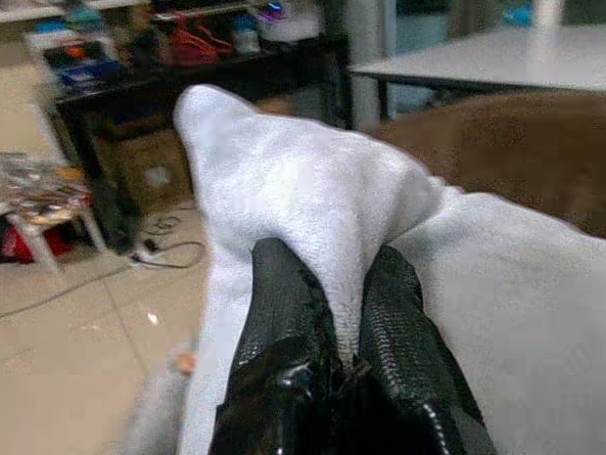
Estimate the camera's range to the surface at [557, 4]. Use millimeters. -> 1143
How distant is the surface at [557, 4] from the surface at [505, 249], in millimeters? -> 1370
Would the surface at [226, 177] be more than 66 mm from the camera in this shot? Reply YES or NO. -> YES
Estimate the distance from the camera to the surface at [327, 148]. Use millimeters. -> 100
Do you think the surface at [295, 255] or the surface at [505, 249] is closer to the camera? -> surface at [295, 255]
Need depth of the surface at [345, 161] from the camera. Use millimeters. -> 94
